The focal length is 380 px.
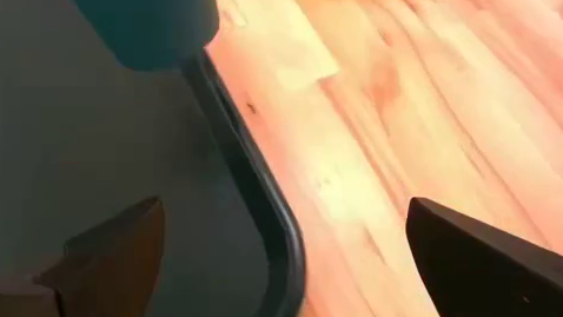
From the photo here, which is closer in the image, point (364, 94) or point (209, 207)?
point (209, 207)

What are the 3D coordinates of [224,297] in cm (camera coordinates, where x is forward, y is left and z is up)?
(23.0, 3.5, -8.3)

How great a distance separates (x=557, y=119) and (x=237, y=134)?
0.227 meters

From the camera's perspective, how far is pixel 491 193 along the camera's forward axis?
0.264m

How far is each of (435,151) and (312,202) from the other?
9.3 cm

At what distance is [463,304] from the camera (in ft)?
0.283

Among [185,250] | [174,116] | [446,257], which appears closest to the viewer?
[446,257]

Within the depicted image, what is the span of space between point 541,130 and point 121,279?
0.300 meters

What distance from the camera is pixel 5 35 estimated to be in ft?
0.938

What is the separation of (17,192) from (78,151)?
47mm

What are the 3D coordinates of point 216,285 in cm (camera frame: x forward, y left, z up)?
(23.2, 4.0, -7.7)

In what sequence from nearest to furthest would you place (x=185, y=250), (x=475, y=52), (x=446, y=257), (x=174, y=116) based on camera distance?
(x=446, y=257) < (x=185, y=250) < (x=174, y=116) < (x=475, y=52)

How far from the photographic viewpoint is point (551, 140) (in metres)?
0.280

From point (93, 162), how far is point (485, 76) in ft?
0.952

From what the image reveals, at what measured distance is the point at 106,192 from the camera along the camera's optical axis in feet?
0.812

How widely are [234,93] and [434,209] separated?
203 millimetres

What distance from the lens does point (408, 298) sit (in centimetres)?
23.8

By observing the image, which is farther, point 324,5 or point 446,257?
point 324,5

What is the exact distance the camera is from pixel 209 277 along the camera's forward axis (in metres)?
0.233

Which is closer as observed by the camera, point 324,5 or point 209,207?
point 209,207

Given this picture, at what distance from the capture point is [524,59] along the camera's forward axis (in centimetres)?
30.3

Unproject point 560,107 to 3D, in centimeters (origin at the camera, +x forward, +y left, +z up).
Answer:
(28.9, -19.8, 3.6)

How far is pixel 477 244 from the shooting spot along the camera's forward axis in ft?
0.266
